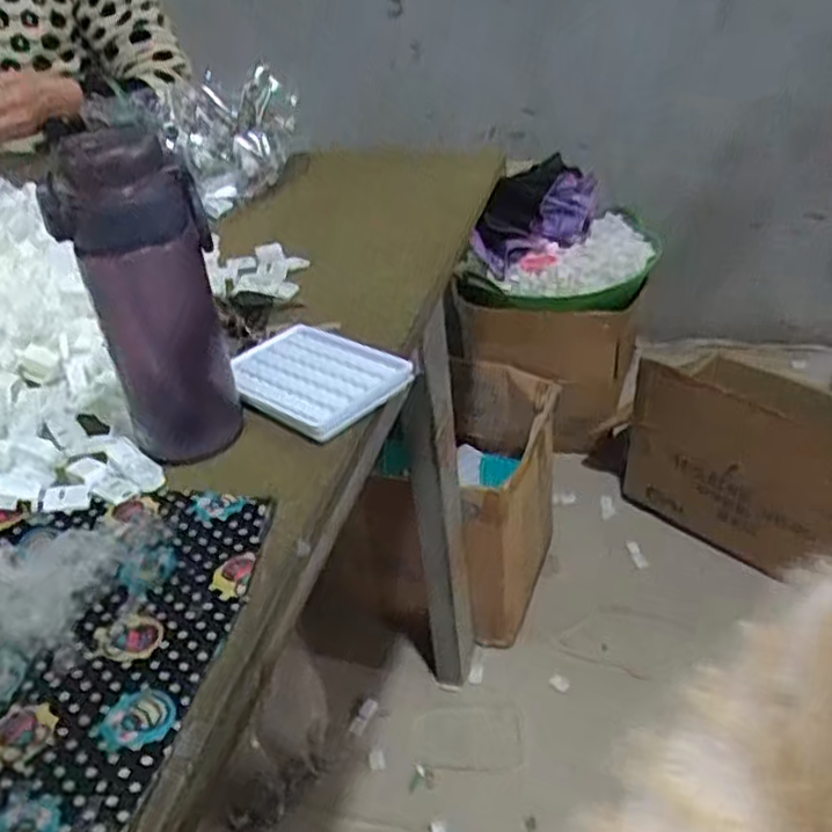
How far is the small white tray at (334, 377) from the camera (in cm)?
61.6
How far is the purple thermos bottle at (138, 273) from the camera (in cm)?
51.9
